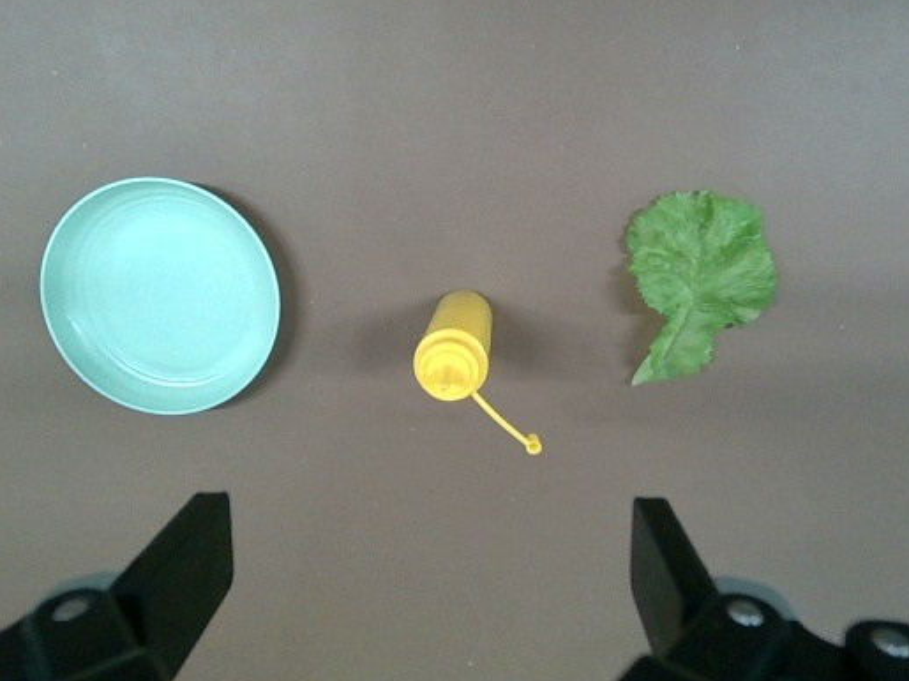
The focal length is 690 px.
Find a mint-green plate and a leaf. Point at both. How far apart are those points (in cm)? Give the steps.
Mint-green plate: pixel (157, 283), depth ~ 57.2 cm
Leaf: pixel (703, 269), depth ~ 54.8 cm
Gap across the image ~ 45.0 cm
Depth gap = 57.2 - 54.8 = 2.4 cm
Distance = sqrt(gap across the image**2 + depth gap**2) = sqrt(45.0**2 + 2.4**2) = 45.1 cm
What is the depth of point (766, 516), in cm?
59.6
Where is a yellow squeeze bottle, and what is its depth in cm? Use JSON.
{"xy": [452, 353], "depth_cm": 42.5}
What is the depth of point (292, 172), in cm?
55.9
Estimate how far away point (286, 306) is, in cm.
57.9
